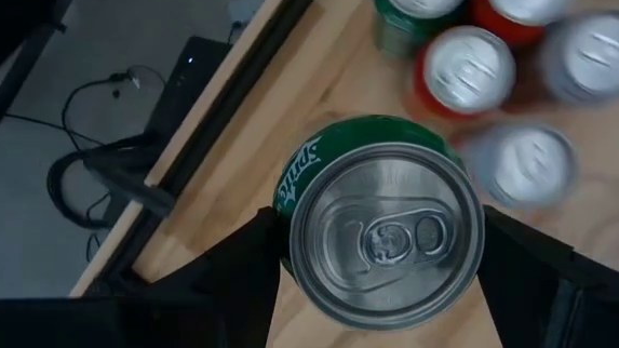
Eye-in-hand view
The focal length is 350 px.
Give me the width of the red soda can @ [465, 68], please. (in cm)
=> 6.6 cm
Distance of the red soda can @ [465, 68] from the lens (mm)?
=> 231 mm
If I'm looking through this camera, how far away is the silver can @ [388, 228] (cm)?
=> 9.6 cm
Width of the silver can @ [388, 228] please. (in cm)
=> 5.0 cm
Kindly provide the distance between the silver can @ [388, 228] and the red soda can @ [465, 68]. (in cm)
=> 17.3 cm
